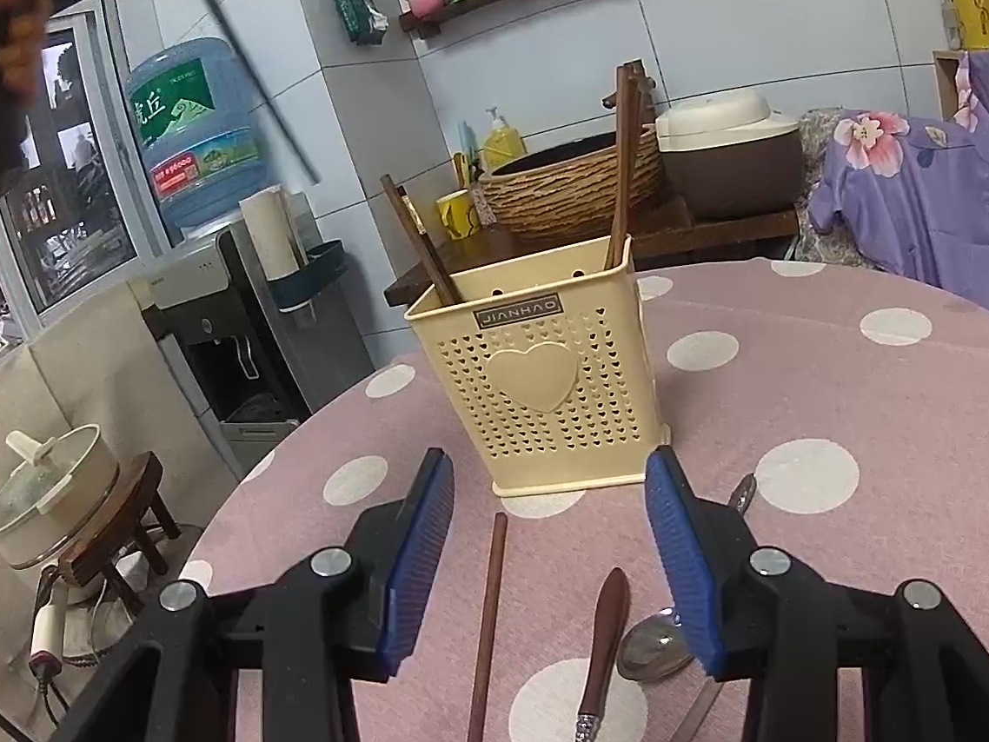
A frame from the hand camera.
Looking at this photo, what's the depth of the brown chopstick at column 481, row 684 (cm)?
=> 23.7 cm.
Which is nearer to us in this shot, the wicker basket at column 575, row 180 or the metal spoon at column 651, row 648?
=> Going with the metal spoon.
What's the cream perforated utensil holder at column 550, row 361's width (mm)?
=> 131 mm wide.
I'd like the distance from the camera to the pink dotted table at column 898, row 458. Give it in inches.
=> It's 11.1 in away.
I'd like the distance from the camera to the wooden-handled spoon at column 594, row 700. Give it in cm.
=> I'd say 20.8 cm.
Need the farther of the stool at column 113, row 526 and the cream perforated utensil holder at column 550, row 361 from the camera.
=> The stool is the farther one.
